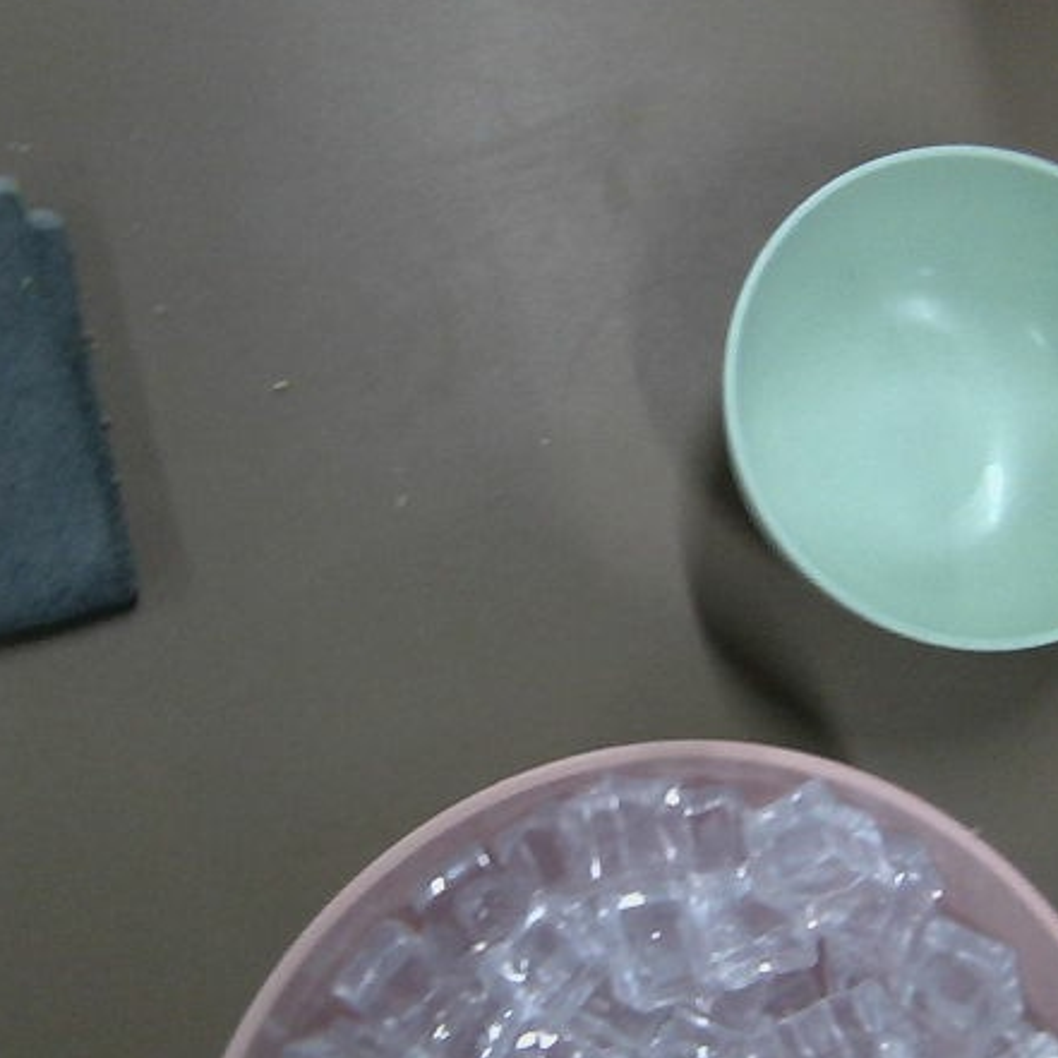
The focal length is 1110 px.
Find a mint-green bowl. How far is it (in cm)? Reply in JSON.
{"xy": [977, 397], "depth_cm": 34.5}
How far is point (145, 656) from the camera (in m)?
0.318
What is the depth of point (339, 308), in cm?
33.7
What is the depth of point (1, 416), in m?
0.314
